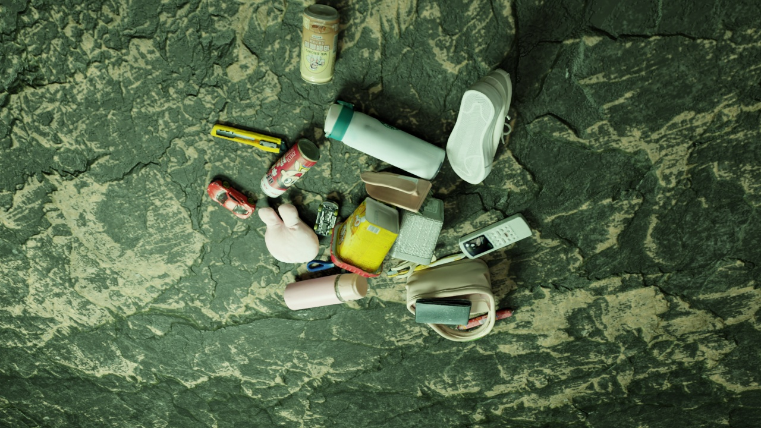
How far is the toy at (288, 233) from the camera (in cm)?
117.7
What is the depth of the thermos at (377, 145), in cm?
99.9
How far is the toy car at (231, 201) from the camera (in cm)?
115.0
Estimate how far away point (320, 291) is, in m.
1.224
